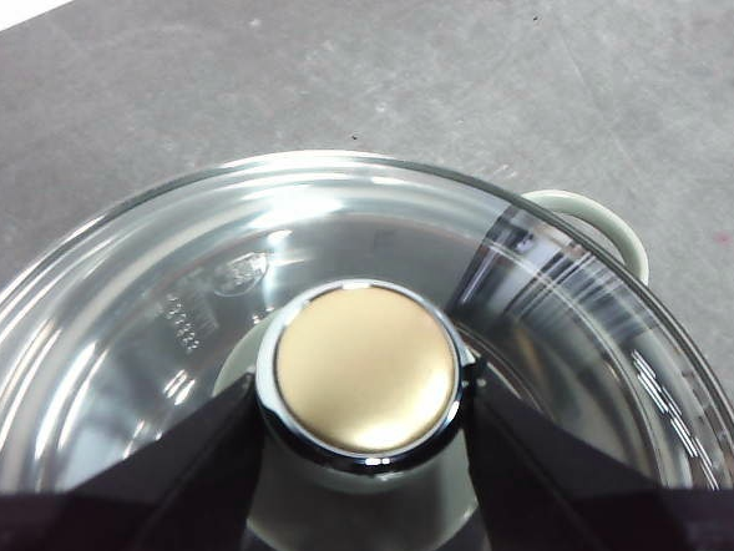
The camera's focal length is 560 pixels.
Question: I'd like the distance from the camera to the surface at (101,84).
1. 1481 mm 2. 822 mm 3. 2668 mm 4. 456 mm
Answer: 4. 456 mm

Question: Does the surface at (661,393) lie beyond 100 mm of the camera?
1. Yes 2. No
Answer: 1. Yes

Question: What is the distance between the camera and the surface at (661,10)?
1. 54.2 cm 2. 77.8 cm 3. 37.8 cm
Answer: 1. 54.2 cm

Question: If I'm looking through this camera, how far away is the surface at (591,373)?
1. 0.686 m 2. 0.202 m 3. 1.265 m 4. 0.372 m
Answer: 2. 0.202 m

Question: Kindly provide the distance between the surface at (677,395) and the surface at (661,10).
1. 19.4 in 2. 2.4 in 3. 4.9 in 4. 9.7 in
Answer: 1. 19.4 in

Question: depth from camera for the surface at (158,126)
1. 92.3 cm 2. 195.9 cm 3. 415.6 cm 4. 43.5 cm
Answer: 4. 43.5 cm

